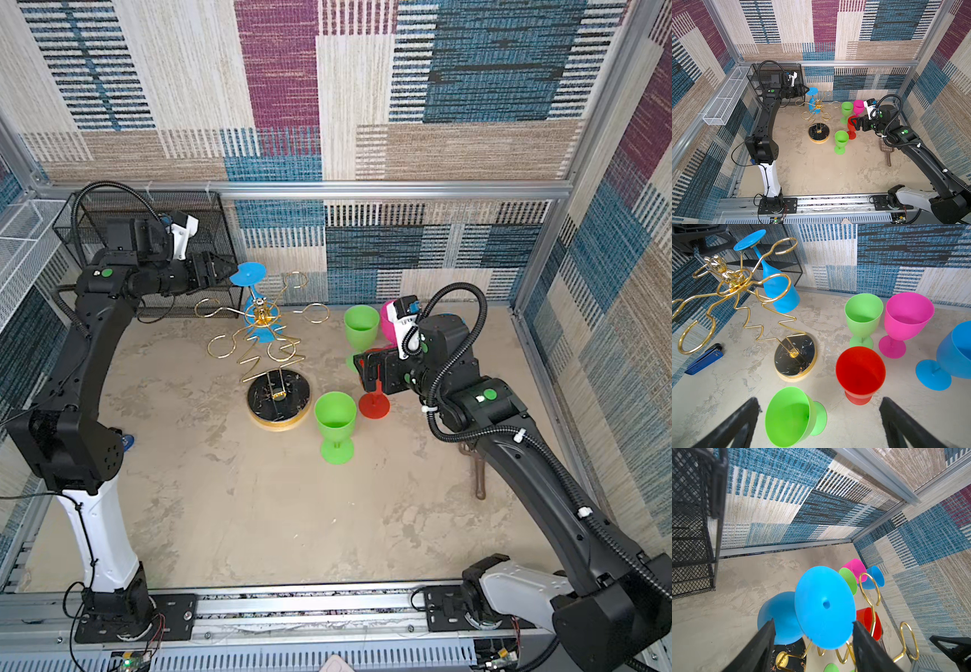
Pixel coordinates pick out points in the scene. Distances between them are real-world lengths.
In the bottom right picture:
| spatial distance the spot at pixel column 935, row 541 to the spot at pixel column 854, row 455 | 63.1 cm |
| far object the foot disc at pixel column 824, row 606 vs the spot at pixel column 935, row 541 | the spot at pixel column 935, row 541 |
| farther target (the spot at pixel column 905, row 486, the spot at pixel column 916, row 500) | the spot at pixel column 916, row 500 |
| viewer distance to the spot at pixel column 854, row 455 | 22.5 cm |
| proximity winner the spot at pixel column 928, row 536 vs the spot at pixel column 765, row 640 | the spot at pixel column 765, row 640 |
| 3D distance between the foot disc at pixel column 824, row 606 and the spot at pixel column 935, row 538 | 73.7 cm |
